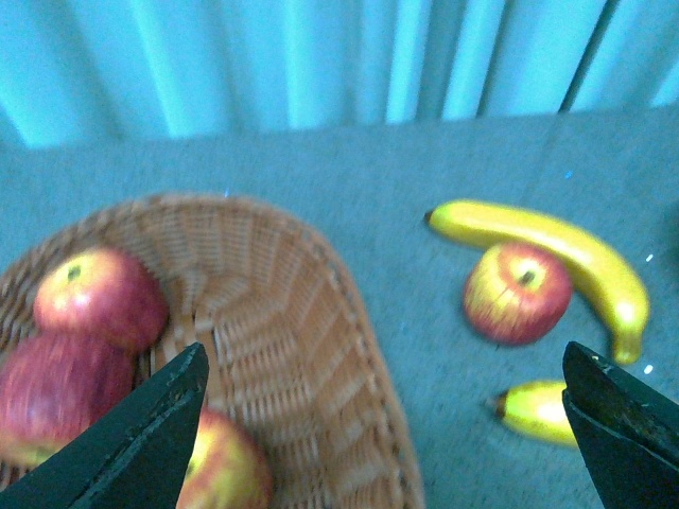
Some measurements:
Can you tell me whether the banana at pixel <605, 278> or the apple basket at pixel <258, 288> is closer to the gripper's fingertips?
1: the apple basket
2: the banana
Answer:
1
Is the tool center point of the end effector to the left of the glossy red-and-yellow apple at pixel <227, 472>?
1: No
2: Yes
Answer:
1
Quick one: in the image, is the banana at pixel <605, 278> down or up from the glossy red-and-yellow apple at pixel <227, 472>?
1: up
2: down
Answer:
1
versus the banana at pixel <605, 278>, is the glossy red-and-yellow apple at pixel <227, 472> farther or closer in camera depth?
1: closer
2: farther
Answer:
1
